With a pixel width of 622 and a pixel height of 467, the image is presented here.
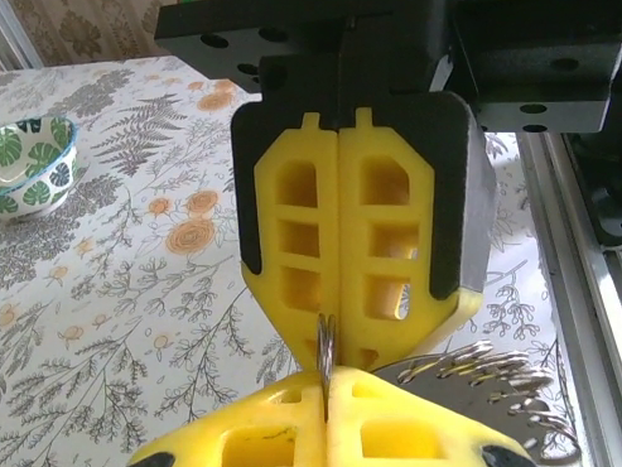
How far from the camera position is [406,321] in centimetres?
10.0

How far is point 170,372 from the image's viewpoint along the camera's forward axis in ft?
0.988

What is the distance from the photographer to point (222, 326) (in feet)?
1.048

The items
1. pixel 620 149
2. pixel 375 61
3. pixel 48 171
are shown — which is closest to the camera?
pixel 375 61

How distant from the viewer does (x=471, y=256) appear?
0.098 metres

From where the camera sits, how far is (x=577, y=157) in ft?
1.185

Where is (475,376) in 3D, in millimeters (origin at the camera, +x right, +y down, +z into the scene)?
(33, 29, 100)

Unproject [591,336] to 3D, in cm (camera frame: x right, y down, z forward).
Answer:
(15.6, 5.7, 27.2)

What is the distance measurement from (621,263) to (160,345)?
11.59 inches

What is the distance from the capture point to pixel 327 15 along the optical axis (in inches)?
3.79

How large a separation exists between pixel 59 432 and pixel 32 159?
29.3 cm

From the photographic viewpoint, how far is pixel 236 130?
109mm

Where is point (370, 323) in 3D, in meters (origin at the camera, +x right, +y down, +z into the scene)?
(0.012, 0.019, 0.104)

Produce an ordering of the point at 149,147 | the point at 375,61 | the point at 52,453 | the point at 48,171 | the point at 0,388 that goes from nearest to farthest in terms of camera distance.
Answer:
the point at 375,61, the point at 52,453, the point at 0,388, the point at 48,171, the point at 149,147

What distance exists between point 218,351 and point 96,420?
78 millimetres

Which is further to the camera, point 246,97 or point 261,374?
point 246,97

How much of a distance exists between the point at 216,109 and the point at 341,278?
46.4 cm

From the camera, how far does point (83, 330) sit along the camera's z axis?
0.337m

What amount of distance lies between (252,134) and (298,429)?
0.062 metres

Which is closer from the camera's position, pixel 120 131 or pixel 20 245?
pixel 20 245

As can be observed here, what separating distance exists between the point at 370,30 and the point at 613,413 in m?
0.239

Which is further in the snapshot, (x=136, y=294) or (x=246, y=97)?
(x=246, y=97)

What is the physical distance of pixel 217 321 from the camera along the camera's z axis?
1.062ft
